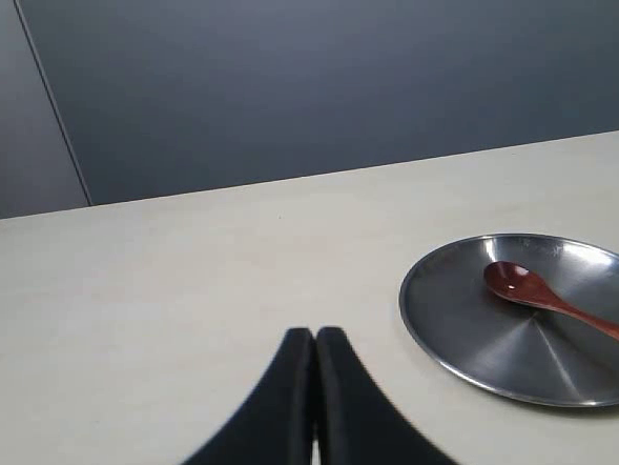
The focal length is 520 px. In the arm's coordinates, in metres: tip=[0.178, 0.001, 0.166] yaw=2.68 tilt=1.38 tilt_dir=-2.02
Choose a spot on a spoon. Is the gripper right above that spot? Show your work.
Spoon: pixel (510, 281)
Where the gripper would land: below the image
Gap right in the image ~ 0.151 m
Gap up in the image ~ 0.255 m
Image right, in the arm's axes = (cos(yaw), sin(yaw)) = (cos(2.68), sin(2.68)) = (-0.895, 0.445)
Image up, in the arm's axes = (-sin(yaw), cos(yaw)) = (-0.445, -0.895)
Move = gap right * image right + gap up * image up = 0.151 * (-0.895, 0.445) + 0.255 * (-0.445, -0.895) = (-0.249, -0.161) m
Goal = tip + move = (0.178, 0.001) + (-0.249, -0.161) = (-0.071, -0.160) m
Distance to move = sqrt((-0.249)**2 + (-0.161)**2) = 0.297 m
Lined up (within 0.02 m)? 0.297 >= 0.02, so no
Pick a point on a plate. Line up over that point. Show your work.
Plate: pixel (523, 352)
Where the gripper would land: below the image
Gap right in the image ~ 0.137 m
Gap up in the image ~ 0.181 m
Image right, in the arm's axes = (cos(yaw), sin(yaw)) = (cos(2.68), sin(2.68)) = (-0.895, 0.445)
Image up, in the arm's axes = (-sin(yaw), cos(yaw)) = (-0.445, -0.895)
Move = gap right * image right + gap up * image up = 0.137 * (-0.895, 0.445) + 0.181 * (-0.445, -0.895) = (-0.203, -0.101) m
Goal = tip + move = (0.178, 0.001) + (-0.203, -0.101) = (-0.025, -0.100) m
Distance to move = sqrt((-0.203)**2 + (-0.101)**2) = 0.227 m
Lined up to begin with (within 0.02 m)? 0.227 >= 0.02, so no
